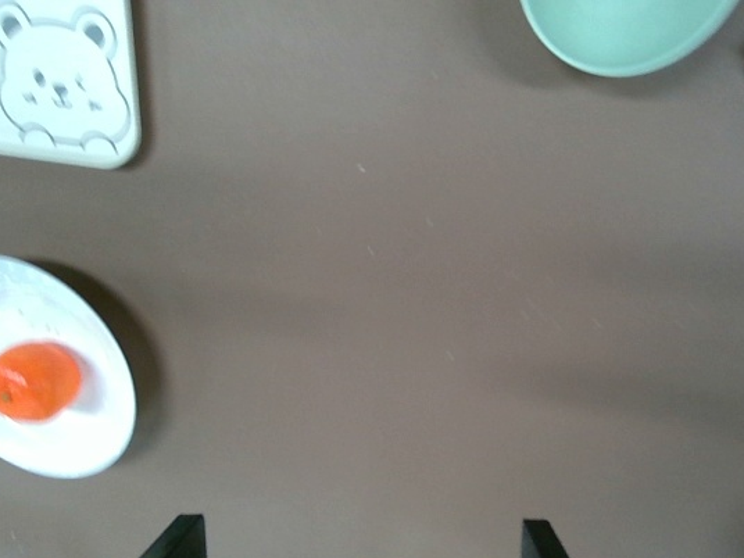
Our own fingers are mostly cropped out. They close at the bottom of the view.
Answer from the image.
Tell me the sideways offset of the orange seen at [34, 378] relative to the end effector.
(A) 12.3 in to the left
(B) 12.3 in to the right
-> (A)
